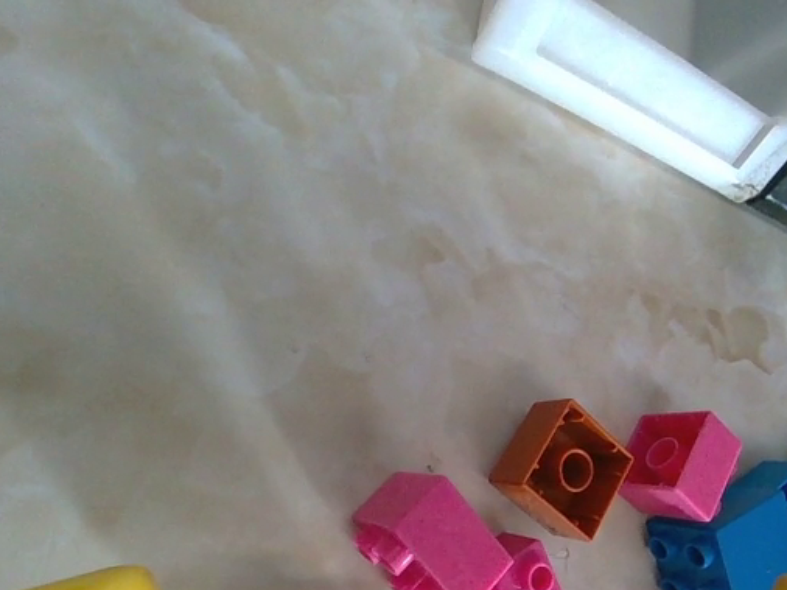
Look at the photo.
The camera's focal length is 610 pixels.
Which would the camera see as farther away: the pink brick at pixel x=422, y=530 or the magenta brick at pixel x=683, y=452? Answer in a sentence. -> Comparing how far the pink brick at pixel x=422, y=530 and the magenta brick at pixel x=683, y=452 are from the camera, the farther is the magenta brick.
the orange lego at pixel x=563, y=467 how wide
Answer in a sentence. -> The true width of the orange lego at pixel x=563, y=467 is 3.6 centimeters.
